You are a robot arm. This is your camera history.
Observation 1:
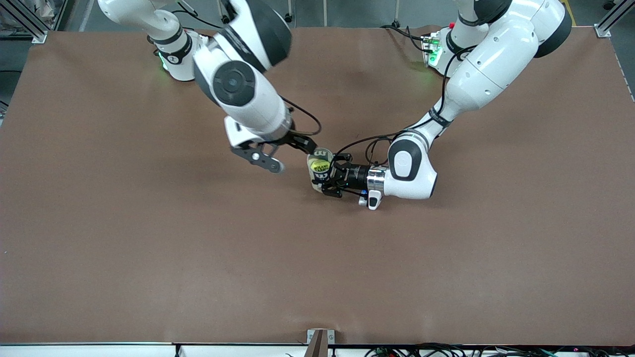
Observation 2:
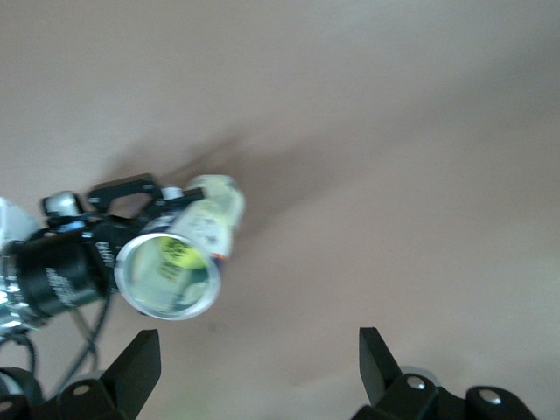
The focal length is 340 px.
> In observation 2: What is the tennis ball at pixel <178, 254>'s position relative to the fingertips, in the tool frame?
84 mm to the left / 2 mm up / 153 mm forward
